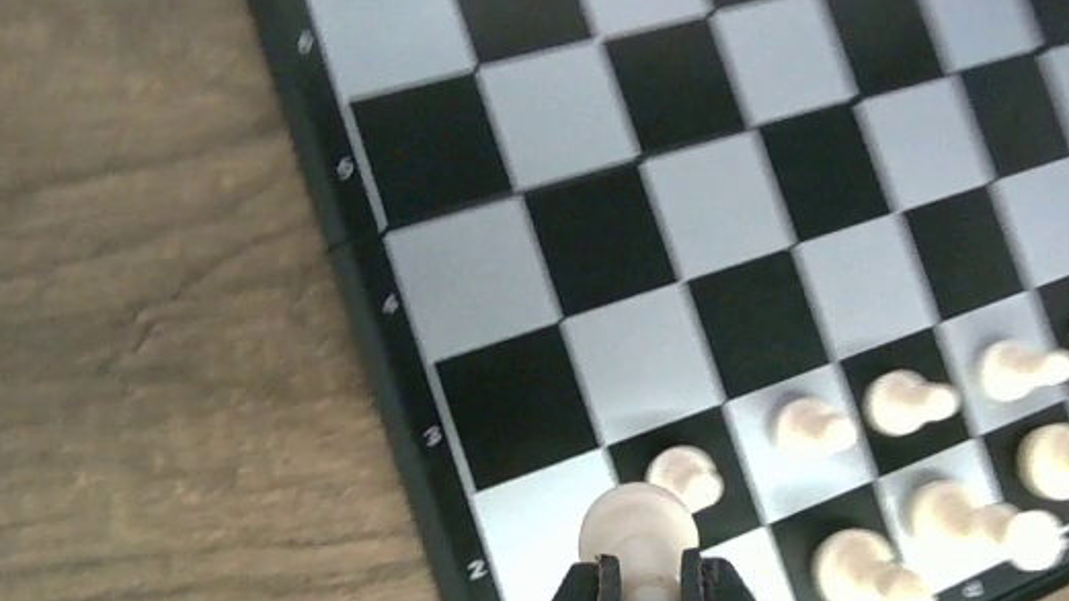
Q: How wide must the gripper open to fit around the white pawn located at (901,401)? In millimetres, please.
A: approximately 15 mm
Q: How far back from the lens is the white pawn located at (901,401)? In millimetres, please.
A: approximately 198 mm
Q: Based on this photo, what's the distance between the white pawn located at (901,401) and the board located at (678,158)? In millimetres, please.
A: approximately 82 mm
